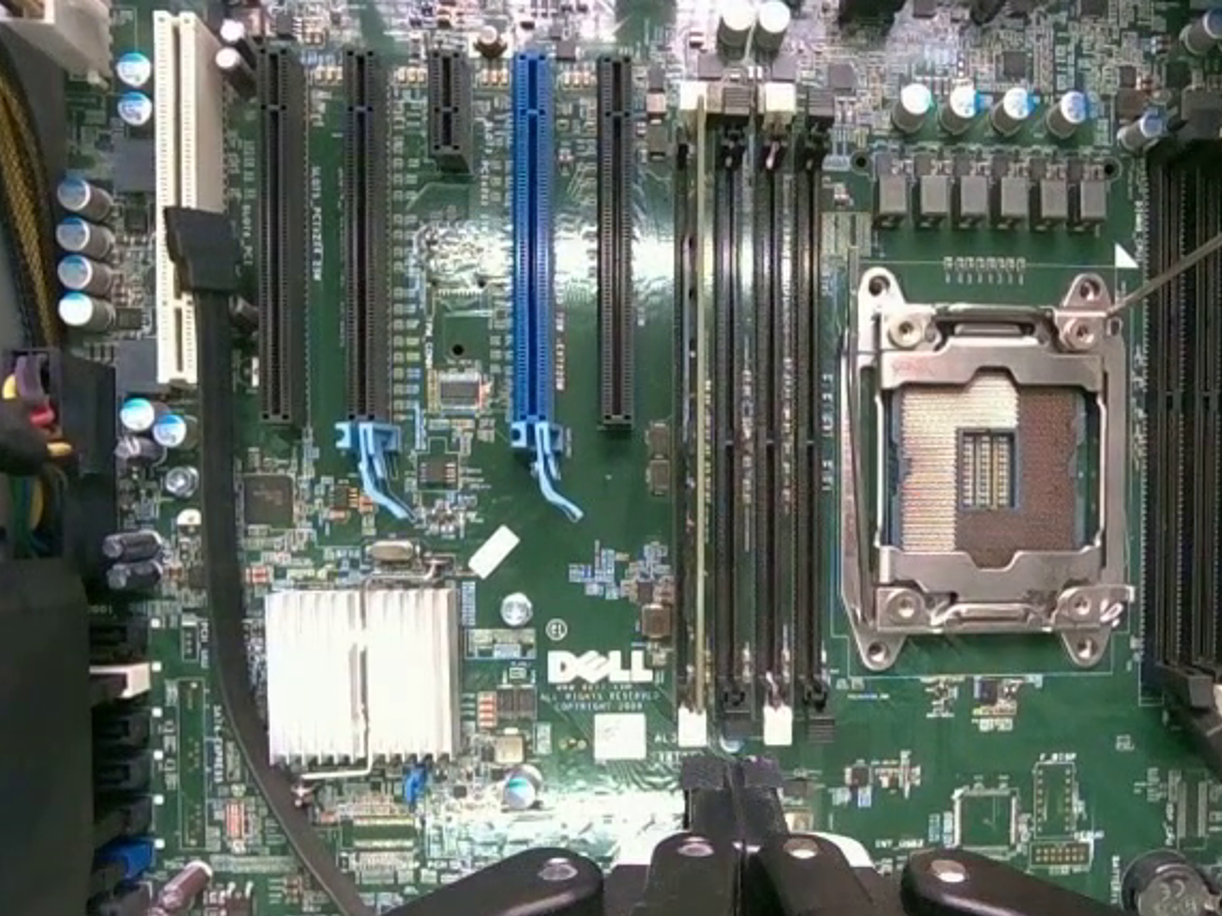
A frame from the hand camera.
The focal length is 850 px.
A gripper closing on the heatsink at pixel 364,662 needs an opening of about 0.045 meters.
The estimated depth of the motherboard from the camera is 0.209 meters.
